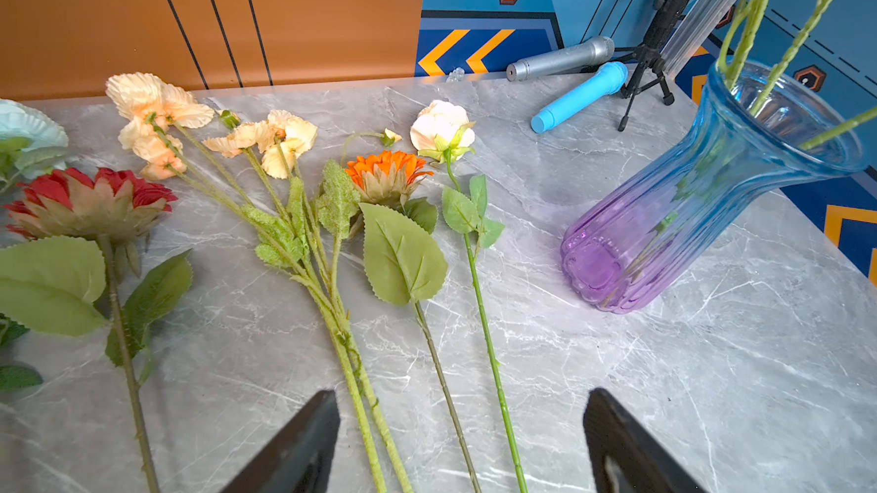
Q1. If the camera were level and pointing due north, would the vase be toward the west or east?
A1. east

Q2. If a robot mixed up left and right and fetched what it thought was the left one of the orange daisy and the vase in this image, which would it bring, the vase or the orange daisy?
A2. the vase

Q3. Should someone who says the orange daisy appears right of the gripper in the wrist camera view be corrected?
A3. yes

